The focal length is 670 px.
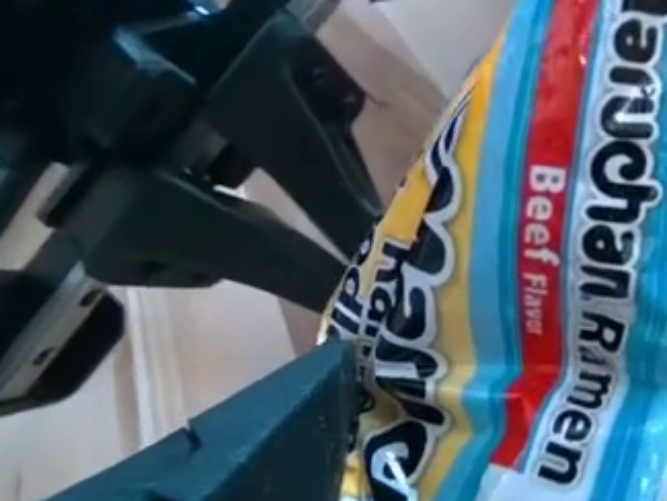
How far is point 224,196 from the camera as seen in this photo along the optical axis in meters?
0.166

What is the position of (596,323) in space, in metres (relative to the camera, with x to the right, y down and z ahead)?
(0.035, 0.010, 0.084)

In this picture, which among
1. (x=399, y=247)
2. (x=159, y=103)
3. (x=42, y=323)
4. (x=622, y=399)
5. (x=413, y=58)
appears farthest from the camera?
(x=413, y=58)

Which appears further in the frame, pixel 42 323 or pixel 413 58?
pixel 413 58

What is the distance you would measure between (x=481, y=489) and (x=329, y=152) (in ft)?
0.299

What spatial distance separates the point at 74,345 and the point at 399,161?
105 mm

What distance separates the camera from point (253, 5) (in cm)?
16.8

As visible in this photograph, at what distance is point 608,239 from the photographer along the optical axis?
0.082 meters

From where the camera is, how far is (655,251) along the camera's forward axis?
0.078 metres

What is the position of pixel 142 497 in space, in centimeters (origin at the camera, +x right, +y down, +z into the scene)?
(-1.7, 2.2, 6.3)

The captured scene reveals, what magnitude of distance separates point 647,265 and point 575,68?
2.8 centimetres

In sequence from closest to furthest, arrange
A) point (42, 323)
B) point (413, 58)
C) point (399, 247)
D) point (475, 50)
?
1. point (399, 247)
2. point (42, 323)
3. point (475, 50)
4. point (413, 58)

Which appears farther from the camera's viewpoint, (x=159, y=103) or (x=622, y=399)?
(x=159, y=103)

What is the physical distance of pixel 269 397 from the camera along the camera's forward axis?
86 mm

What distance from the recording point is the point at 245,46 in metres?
0.167

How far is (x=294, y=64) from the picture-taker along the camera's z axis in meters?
0.153

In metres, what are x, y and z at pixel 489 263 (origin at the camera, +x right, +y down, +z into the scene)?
(0.023, 0.002, 0.094)

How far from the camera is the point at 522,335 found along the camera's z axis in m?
0.092

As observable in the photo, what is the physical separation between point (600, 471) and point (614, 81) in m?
0.051

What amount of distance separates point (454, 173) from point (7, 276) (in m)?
0.123

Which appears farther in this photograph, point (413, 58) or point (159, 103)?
point (413, 58)

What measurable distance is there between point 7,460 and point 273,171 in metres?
0.288

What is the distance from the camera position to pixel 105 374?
1.042ft
